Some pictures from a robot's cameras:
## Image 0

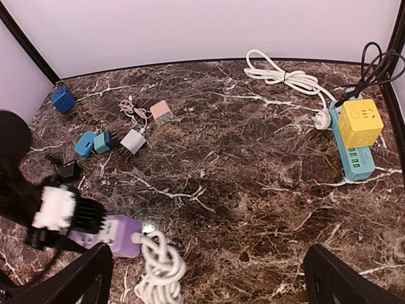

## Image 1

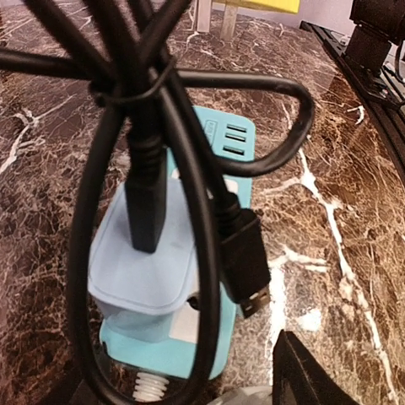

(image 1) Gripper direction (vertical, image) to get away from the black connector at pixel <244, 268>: down.
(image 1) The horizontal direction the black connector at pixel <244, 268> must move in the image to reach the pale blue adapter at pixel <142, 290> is left.
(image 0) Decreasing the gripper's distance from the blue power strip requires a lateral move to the right.
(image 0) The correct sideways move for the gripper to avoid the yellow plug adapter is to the left.
